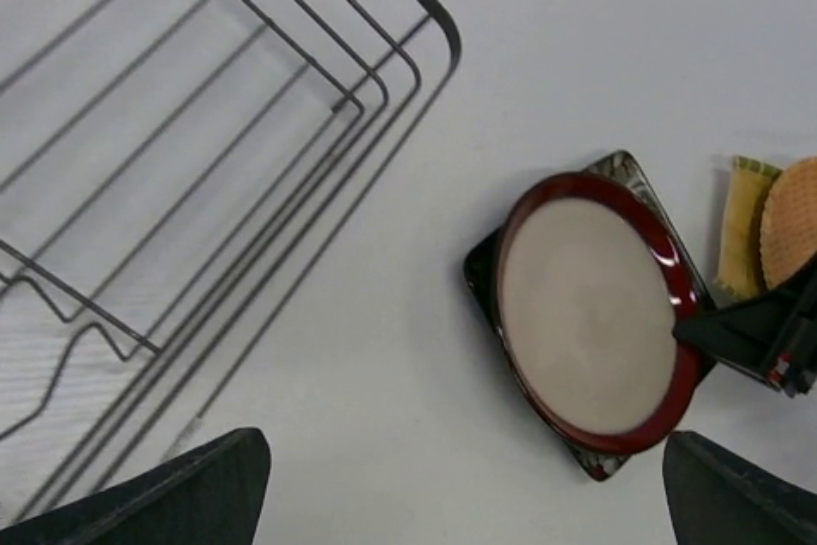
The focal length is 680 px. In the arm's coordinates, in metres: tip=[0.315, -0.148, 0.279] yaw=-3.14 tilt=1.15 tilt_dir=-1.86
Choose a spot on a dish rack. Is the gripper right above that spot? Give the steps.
Dish rack: at (178, 114)
Going straight down, the gripper lands at: (223, 465)
Gap right in the image ≈ -0.041 m
Gap up in the image ≈ 0.192 m
Image right, in the arm's axes = (cos(yaw), sin(yaw)) = (cos(-3.14), sin(-3.14)) = (-1.000, -0.002)
Image up, in the arm's axes = (-sin(yaw), cos(yaw)) = (0.002, -1.000)
Move = gap right × image right + gap up × image up = -0.041 × (-1.000, -0.002) + 0.192 × (0.002, -1.000) = (0.041, -0.192) m
New position = tip + move = (0.315, -0.148) + (0.041, -0.192) = (0.356, -0.340) m
Distance to move = √(0.041² + (-0.192)²) = 0.196 m
Lined up (within 0.02 m)? 0.196 ≥ 0.02, so no
